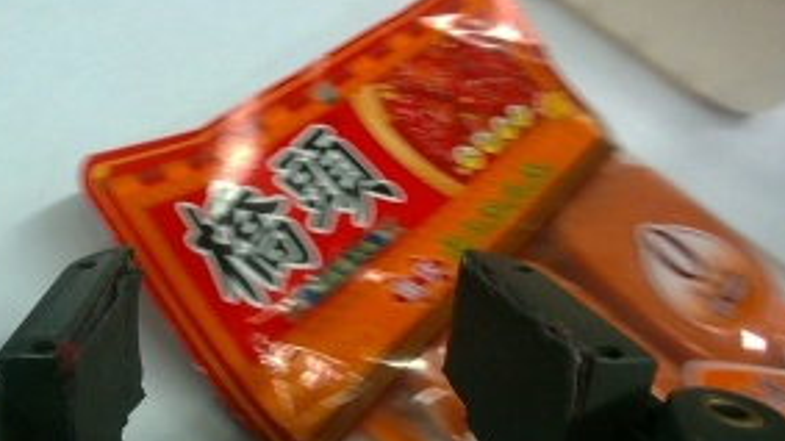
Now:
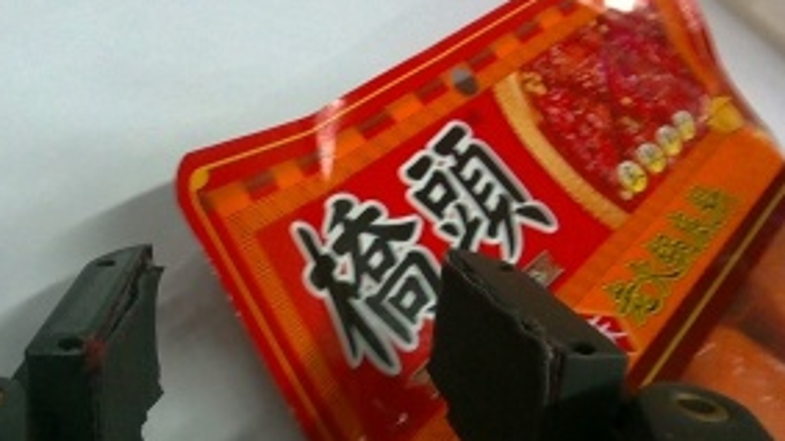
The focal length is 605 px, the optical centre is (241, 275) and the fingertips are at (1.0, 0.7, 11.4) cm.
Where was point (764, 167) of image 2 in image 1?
[578, 143]
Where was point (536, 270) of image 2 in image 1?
[383, 230]
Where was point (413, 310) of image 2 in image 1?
[278, 261]
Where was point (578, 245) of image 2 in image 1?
[418, 210]
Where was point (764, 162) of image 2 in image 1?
[580, 139]
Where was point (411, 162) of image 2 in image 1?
[279, 156]
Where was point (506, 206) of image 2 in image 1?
[358, 184]
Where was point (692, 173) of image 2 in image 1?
[522, 151]
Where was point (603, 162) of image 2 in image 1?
[441, 147]
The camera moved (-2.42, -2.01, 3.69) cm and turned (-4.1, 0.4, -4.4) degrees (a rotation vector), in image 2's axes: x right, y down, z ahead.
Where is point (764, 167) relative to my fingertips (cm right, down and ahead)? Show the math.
Same point in image 1: (578, 143)
Lens distortion: small
With the camera's turn undone = (578, 143) rotated by (4.1, -0.4, 4.4) degrees = (589, 124)
Shift in x = 589 − 764 = -175 px
Pixels from centre = 589 − 241 = 348 px
Depth = (focal length × move right − pixels from centre × move ahead) ÷ shift = (605 × (-2.42) − 348 × 3.69) ÷ (-175) = (-1464.1 − 1284.12) ÷ (-175) = -2748.22 ÷ (-175) = 15.7 cm
Right of the camera = (x − centre x) × depth ÷ focal length = (764 − 241) × 15.7 ÷ 605 = 13.6 cm
Down from the camera = (y − centre y) × depth ÷ focal length = (167 − 275) × 15.7 ÷ 605 = -2.8 cm
From the fingertips = (right, down, depth) − fingertips = (13.6, -2.8, 15.7) − (1.0, 0.7, 11.4) = (12.6, -3.5, 4.3) cm
Would closing now pinch that exact spot? no
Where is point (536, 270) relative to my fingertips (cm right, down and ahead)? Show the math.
Same point in image 1: (383, 230)
Lens distortion: small
With the camera's turn undone = (383, 230) rotated by (4.1, -0.4, 4.4) degrees = (384, 197)
Shift in x = 384 − 536 = -152 px
Pixels from centre = 384 − 241 = 143 px
Depth = (focal length × move right − pixels from centre × move ahead) ÷ shift = (605 × (-2.42) − 143 × 3.69) ÷ (-152) = (-1464.1 − 527.67) ÷ (-152) = -1991.77 ÷ (-152) = 13.1 cm
Right of the camera = (x − centre x) × depth ÷ focal length = (536 − 241) × 13.1 ÷ 605 = 6.4 cm
Down from the camera = (y − centre y) × depth ÷ focal length = (270 − 275) × 13.1 ÷ 605 = -0.1 cm
From the fingertips = (right, down, depth) − fingertips = (6.4, -0.1, 13.1) − (1.0, 0.7, 11.4) = (5.4, -0.8, 1.7) cm
Would closing now pinch that exact spot? no
